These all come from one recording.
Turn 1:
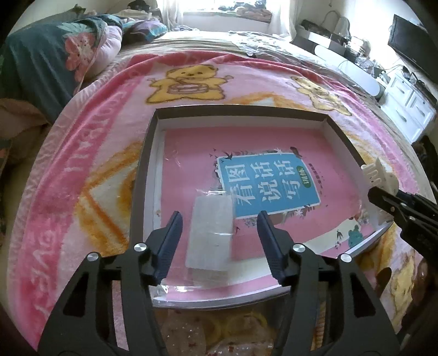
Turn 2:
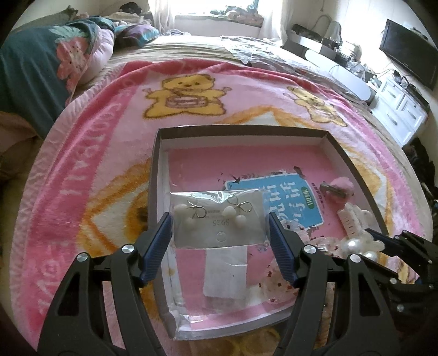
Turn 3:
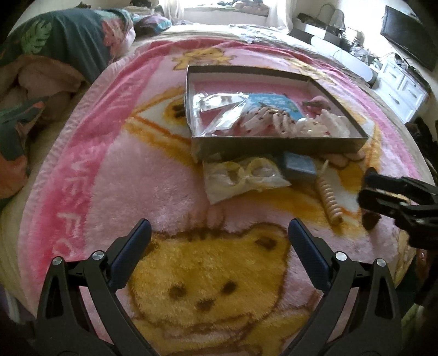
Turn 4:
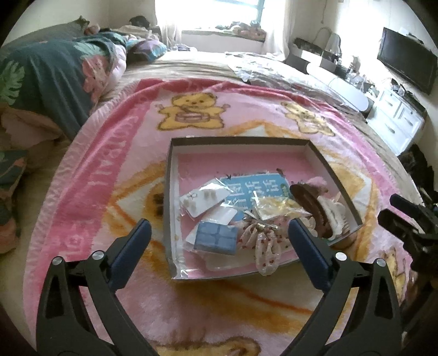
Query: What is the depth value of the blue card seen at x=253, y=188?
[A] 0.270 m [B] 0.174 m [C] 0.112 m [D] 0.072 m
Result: A
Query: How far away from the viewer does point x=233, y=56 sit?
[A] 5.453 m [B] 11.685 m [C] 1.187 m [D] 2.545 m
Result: C
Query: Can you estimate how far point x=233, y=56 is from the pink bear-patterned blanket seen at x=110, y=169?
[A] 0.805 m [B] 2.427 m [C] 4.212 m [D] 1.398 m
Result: D
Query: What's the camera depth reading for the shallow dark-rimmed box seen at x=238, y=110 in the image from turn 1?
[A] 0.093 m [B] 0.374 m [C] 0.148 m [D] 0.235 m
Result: D
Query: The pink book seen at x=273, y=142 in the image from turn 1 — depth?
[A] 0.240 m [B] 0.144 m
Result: A
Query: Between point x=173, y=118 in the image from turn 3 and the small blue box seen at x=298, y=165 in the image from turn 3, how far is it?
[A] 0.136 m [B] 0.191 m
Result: B
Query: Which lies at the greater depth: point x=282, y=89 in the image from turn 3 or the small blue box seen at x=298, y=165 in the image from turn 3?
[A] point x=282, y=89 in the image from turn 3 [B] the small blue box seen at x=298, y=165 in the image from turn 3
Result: A
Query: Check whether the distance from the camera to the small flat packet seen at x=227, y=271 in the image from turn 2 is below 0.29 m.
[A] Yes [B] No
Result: A
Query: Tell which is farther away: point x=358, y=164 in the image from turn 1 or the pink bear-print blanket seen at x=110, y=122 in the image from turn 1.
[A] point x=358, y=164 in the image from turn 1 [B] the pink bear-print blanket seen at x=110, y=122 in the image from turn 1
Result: B
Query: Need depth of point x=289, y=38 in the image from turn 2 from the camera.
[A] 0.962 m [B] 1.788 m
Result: B
